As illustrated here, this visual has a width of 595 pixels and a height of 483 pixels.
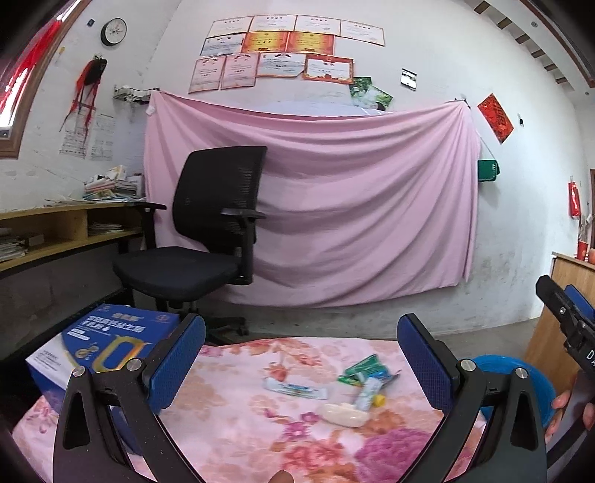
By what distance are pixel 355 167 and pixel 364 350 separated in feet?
2.979

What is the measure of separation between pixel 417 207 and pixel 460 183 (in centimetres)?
34.5

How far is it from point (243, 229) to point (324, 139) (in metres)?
0.613

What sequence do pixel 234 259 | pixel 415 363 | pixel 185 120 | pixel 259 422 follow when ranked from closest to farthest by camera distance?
pixel 415 363
pixel 259 422
pixel 234 259
pixel 185 120

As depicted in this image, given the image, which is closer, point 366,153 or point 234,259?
point 234,259

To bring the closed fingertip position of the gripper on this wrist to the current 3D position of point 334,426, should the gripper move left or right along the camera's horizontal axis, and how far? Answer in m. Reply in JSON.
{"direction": "right", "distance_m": 0.040}

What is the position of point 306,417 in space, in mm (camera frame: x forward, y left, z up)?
(210, -9, -191)

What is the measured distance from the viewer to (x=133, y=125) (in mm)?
1007

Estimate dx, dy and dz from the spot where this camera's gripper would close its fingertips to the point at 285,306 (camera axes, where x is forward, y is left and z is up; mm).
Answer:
(1003, 66, -248)

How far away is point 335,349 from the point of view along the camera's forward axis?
0.373 m

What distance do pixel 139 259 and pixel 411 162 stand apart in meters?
1.320

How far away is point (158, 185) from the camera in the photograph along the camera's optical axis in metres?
0.964

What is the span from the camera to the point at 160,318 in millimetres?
252

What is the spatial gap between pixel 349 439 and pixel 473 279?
1.508 m

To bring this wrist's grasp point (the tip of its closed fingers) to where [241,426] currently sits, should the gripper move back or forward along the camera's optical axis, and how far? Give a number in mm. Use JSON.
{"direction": "forward", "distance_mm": 51}

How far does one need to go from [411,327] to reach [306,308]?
116.5cm

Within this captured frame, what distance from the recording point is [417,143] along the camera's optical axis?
101.0cm

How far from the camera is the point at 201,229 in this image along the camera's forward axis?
38.44 inches

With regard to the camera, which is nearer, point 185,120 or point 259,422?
point 259,422

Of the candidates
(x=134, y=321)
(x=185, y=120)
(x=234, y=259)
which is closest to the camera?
(x=134, y=321)

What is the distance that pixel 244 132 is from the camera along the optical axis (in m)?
0.971

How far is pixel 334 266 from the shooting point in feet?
3.647

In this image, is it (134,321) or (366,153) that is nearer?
(134,321)

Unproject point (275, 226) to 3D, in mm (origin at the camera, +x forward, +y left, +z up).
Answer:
(1079, 110, 116)

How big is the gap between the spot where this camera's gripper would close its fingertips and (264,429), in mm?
165

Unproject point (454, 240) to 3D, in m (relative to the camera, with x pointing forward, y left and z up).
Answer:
(1.069, -0.881, 0.054)

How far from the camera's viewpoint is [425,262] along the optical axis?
1.084 m
